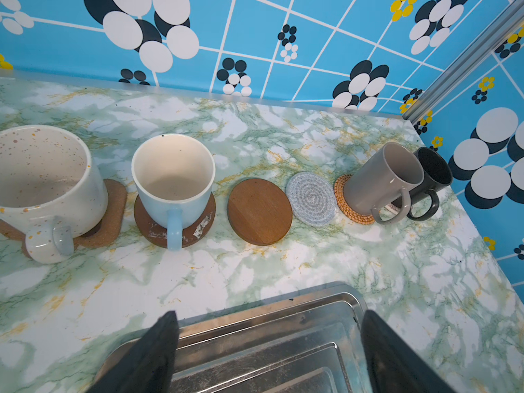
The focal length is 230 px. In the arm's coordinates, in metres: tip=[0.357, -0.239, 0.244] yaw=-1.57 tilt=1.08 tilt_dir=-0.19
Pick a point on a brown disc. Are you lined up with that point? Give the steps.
Brown disc: pixel (260, 214)
Where the gripper would land, going straight down: (203, 343)
Gap right in the image ≈ 0.065 m
Gap up in the image ≈ 0.164 m
Image right, in the arm's axes = (cos(yaw), sin(yaw)) = (cos(-1.57), sin(-1.57)) = (0.001, -1.000)
Image up, in the arm's axes = (-sin(yaw), cos(yaw)) = (1.000, 0.001)
Move = gap right × image right + gap up × image up = 0.065 × (0.001, -1.000) + 0.164 × (1.000, 0.001) = (0.164, -0.065) m
Goal = tip + move = (0.357, -0.239) + (0.164, -0.065) = (0.521, -0.304) m
Length of the move = √(0.164² + (-0.065)²) = 0.176 m
Lined up (within 0.02 m)? 0.176 ≥ 0.02, so no
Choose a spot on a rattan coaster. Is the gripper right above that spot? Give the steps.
Rattan coaster: pixel (365, 220)
Where the gripper would land, going straight down: (203, 343)
Gap right in the image ≈ 0.276 m
Gap up in the image ≈ 0.187 m
Image right, in the arm's axes = (cos(yaw), sin(yaw)) = (cos(-1.57), sin(-1.57)) = (0.001, -1.000)
Image up, in the arm's axes = (-sin(yaw), cos(yaw)) = (1.000, 0.001)
Move = gap right × image right + gap up × image up = 0.276 × (0.001, -1.000) + 0.187 × (1.000, 0.001) = (0.187, -0.276) m
Goal = tip + move = (0.357, -0.239) + (0.187, -0.276) = (0.544, -0.515) m
Length of the move = √(0.187² + (-0.276)²) = 0.333 m
Lined up (within 0.02 m)? 0.333 ≥ 0.02, so no
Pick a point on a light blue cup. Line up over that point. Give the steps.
Light blue cup: pixel (173, 166)
Where the gripper would land, going straight down: (203, 343)
Gap right in the image ≈ -0.070 m
Gap up in the image ≈ 0.175 m
Image right, in the arm's axes = (cos(yaw), sin(yaw)) = (cos(-1.57), sin(-1.57)) = (0.001, -1.000)
Image up, in the arm's axes = (-sin(yaw), cos(yaw)) = (1.000, 0.001)
Move = gap right × image right + gap up × image up = -0.070 × (0.001, -1.000) + 0.175 × (1.000, 0.001) = (0.175, 0.070) m
Goal = tip + move = (0.357, -0.239) + (0.175, 0.070) = (0.532, -0.169) m
Length of the move = √(0.175² + 0.070²) = 0.188 m
Lined up before the move (within 0.02 m)? 0.188 ≥ 0.02, so no
